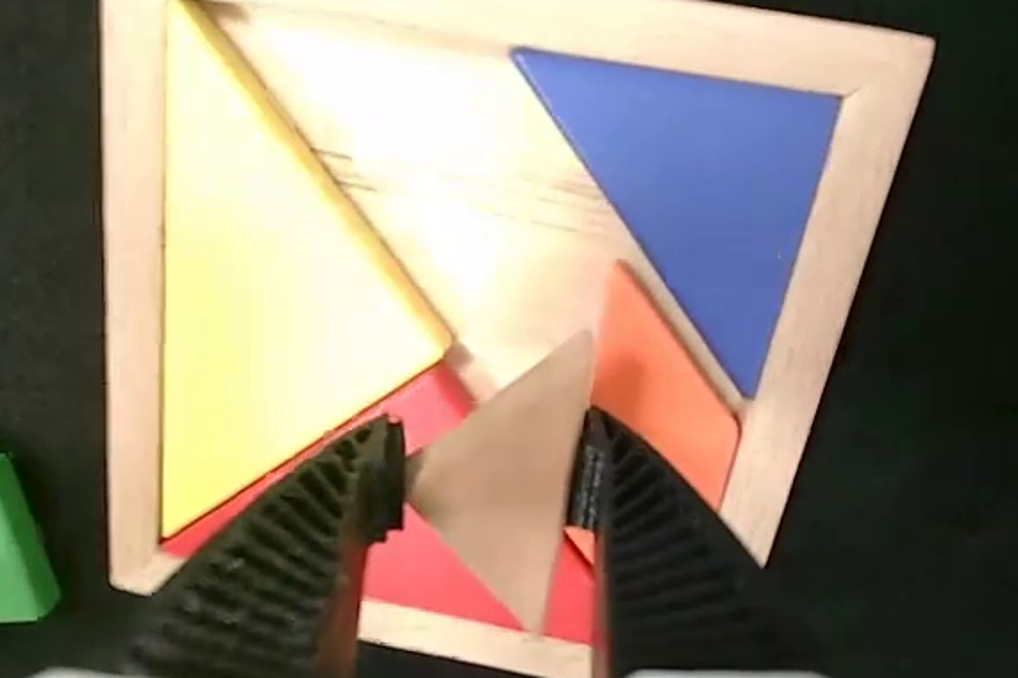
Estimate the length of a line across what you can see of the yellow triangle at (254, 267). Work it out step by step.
Actual size ≈ 4.3 cm
Opposite edges: (164, 267), (402, 269)
Size in pixels = sqrt((402 - 164)^2 + (269 - 267)^2) = 238 px
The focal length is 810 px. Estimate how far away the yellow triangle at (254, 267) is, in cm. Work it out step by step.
Depth = focal length * actual size / size in pixels = 810 * 4.3 / 238 = 14.6 cm
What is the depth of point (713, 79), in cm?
12.1
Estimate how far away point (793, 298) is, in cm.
13.3
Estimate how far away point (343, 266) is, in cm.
14.2
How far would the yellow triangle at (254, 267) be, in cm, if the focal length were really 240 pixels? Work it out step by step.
Depth = focal length * actual size / size in pixels = 240 * 4.3 / 238 = 4.3 cm
